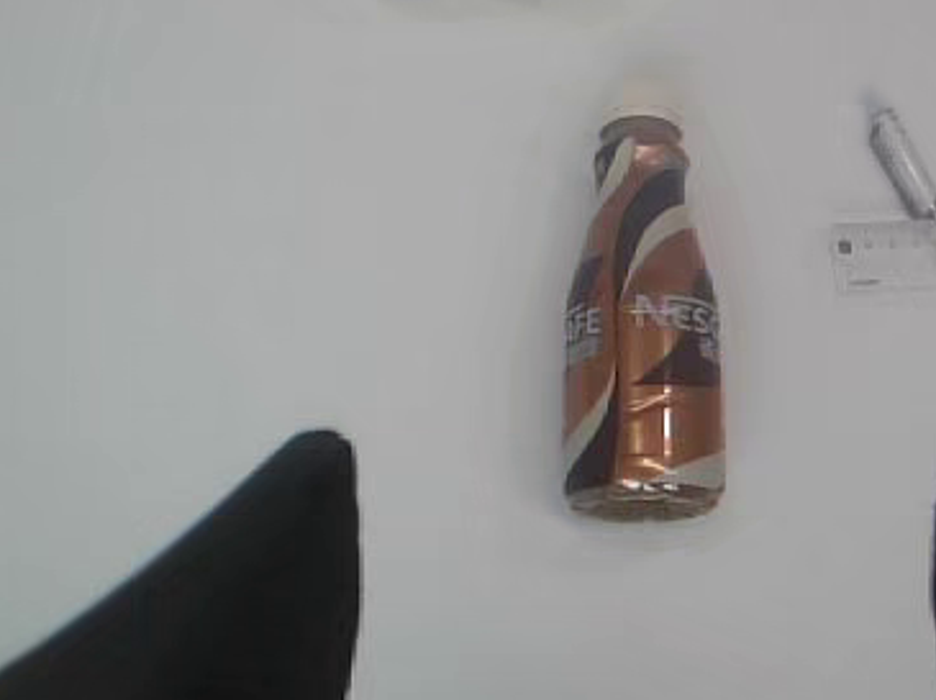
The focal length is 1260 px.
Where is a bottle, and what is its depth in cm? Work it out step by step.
Pixel: (642, 316)
Edges: (568, 312), (716, 312)
Size in pixels = 716 − 568 = 148 px
Physical size ≈ 5.3 cm
Depth = focal length × physical size / size in pixels = 1260 × 5.3 / 148 = 45.1 cm
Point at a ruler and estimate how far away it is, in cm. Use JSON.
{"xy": [883, 255], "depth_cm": 51.2}
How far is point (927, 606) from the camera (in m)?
0.468
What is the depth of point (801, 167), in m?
0.529
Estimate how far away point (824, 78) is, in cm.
54.7
